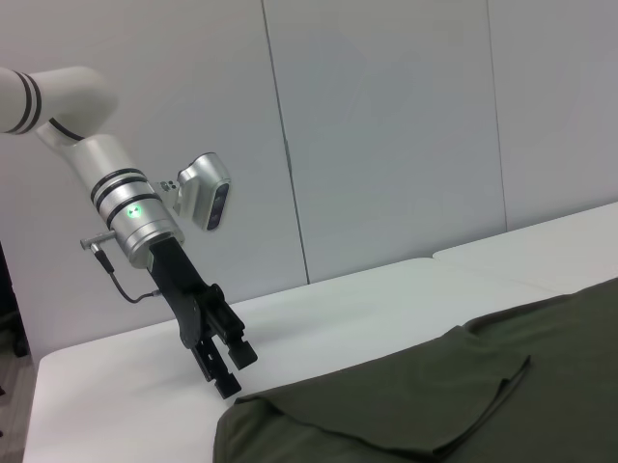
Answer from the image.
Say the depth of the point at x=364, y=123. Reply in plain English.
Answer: I'd say 37.0 in.
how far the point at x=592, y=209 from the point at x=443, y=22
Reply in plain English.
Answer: ~18.0 in
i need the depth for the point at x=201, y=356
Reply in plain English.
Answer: Close to 22.1 in.
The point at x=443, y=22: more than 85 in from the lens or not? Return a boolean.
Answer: False
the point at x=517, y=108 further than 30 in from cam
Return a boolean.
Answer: True
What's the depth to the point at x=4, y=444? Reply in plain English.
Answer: It's about 75.6 in away.
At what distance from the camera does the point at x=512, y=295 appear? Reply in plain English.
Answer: That's 28.7 in.
